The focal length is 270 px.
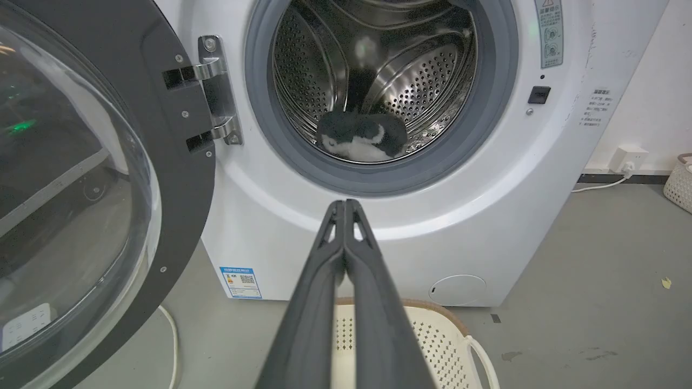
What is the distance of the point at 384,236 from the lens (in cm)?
46.1

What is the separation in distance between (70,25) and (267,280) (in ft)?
1.581

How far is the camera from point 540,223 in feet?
1.385

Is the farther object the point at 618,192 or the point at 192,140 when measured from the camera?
the point at 618,192

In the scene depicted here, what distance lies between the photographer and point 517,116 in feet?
1.136

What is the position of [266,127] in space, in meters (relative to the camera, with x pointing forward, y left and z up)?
(0.373, 0.108, 0.085)

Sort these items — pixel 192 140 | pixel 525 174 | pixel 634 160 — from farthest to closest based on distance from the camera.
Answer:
pixel 634 160 > pixel 525 174 > pixel 192 140

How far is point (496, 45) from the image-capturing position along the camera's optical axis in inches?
11.74

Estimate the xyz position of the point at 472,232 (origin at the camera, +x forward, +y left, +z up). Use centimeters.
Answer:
(44.0, -21.8, -7.6)

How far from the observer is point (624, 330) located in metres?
0.542

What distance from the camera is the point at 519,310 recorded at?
59.2 centimetres

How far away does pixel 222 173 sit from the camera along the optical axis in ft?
1.307

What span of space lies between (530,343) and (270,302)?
1.871 feet

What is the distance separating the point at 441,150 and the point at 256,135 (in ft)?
0.921

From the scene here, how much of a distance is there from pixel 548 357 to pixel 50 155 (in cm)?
82.0

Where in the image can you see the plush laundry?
(361, 139)

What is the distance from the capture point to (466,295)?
1.795 ft

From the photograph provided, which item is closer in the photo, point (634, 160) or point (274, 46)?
point (274, 46)
